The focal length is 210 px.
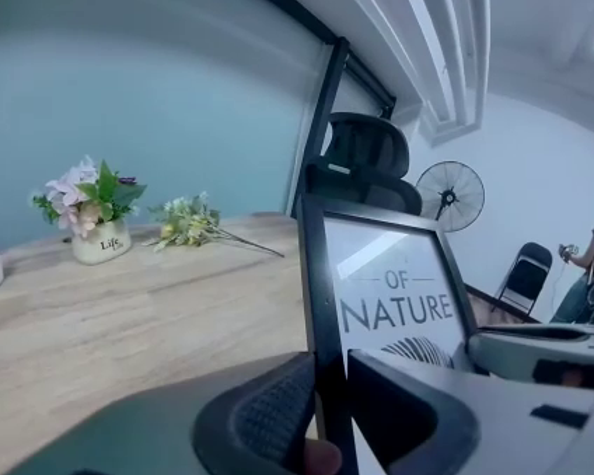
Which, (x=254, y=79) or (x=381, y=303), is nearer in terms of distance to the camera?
(x=381, y=303)

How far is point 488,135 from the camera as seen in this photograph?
1713 millimetres

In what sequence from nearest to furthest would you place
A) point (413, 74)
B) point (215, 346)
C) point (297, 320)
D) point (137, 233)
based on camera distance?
point (215, 346) < point (297, 320) < point (137, 233) < point (413, 74)

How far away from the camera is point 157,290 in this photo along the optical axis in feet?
1.092

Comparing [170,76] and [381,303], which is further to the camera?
[170,76]

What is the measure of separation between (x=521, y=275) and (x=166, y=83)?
325.8 cm

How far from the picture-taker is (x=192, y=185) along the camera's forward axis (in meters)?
0.941

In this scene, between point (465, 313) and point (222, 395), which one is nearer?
point (222, 395)

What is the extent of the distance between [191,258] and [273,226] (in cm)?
34.2

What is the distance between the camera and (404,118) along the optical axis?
161.1cm

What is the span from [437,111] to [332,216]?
2.740m

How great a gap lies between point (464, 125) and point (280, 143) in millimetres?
2327

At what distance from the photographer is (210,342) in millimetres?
266

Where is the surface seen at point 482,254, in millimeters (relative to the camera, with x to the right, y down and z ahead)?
(2162, 184, 1897)

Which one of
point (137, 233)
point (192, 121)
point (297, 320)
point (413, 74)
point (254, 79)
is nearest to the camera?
point (297, 320)

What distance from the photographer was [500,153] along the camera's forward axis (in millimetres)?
1645

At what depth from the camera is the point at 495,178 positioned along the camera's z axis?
172.9 centimetres

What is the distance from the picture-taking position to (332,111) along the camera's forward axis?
1312 millimetres

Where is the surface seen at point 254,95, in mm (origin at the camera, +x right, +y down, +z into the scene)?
(-228, -698, 943)

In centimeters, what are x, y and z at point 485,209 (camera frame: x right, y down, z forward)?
(214.3, -35.0, 184.1)

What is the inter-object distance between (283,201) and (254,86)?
69.6 cm

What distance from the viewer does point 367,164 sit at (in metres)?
0.591

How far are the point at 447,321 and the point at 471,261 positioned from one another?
2711mm
